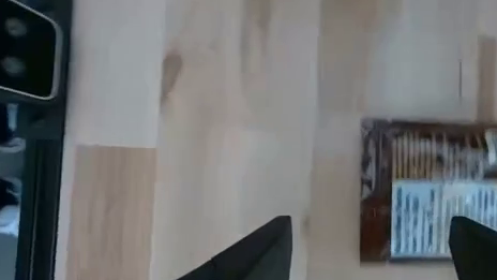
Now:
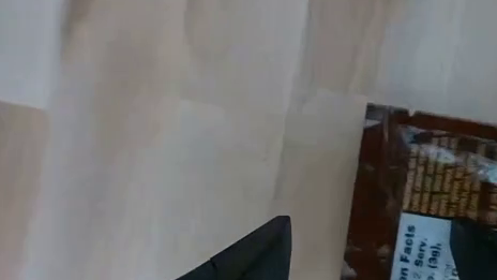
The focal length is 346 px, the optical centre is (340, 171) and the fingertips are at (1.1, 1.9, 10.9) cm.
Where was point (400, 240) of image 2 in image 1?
[394, 198]
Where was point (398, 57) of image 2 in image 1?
[377, 87]
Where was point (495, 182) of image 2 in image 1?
[444, 155]
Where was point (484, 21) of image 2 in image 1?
[426, 59]
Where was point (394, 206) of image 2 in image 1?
[387, 178]
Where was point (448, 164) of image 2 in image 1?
[415, 148]
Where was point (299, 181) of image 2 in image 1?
[324, 174]
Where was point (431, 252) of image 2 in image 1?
[413, 202]
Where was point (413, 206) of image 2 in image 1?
[399, 175]
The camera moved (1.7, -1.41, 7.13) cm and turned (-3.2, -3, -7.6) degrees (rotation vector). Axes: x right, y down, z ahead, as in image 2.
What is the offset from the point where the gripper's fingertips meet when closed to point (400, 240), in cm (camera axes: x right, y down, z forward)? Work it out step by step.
Match in image 1: (394, 198)
Lens distortion: small
Without the rotation = (394, 198) rotated by (3.2, 3, 7.6) degrees = (410, 187)
Shift in y = 187 − 240 = -53 px
Pixels from centre = 187 − 171 = 16 px
Depth = (focal length × move down − pixels from centre × move ahead) / shift = (346 × (-1.41) − 16 × 7.13) / (-53) = (-487.86 − 114.08) / (-53) = -601.94 / (-53) = 11.4 cm
Right of the camera = (x − centre x) × depth / focal length = (400 − 340) × 11.4 / 346 = 2.0 cm
Down from the camera = (y − centre y) × depth / focal length = (240 − 171) × 11.4 / 346 = 2.3 cm
Offset = (right, down, depth) − fingertips = (2.0, 2.3, 11.4) − (1.1, 1.9, 10.9) = (0.9, 0.4, 0.5) cm
Between the fingers? yes
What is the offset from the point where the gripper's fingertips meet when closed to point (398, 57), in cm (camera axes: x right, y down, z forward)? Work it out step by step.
Match in image 1: (377, 87)
Lens distortion: small, but the shift is too small to rely on once the turn is undone
Depth by eye ≈ 11.9 cm
Right of the camera = (x − centre x) × depth / focal length = (398 − 340) × 11.9 / 346 = 2.0 cm
Down from the camera = (y − centre y) × depth / focal length = (57 − 171) × 11.9 / 346 = -3.9 cm
Offset = (right, down, depth) − fingertips = (2.0, -3.9, 11.9) − (1.1, 1.9, 10.9) = (0.9, -5.8, 1.0) cm
Between the fingers? no
